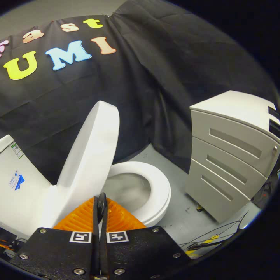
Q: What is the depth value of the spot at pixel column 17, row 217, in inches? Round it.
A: 6 in or so.
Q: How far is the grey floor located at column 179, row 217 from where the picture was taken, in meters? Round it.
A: It's roughly 0.54 m from the lens.
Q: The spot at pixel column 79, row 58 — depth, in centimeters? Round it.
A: 85 cm, roughly.
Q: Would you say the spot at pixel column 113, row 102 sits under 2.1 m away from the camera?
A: yes
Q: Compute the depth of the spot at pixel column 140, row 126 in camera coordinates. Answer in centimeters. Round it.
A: Close to 136 cm.
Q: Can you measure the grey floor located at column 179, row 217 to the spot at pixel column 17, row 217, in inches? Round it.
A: roughly 28 in
